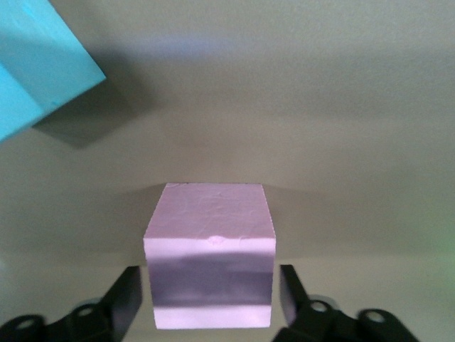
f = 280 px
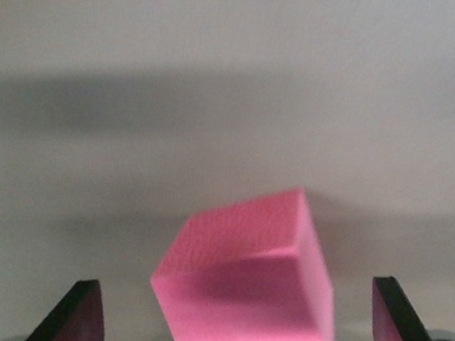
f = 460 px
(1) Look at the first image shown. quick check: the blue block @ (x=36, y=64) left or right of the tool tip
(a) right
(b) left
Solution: b
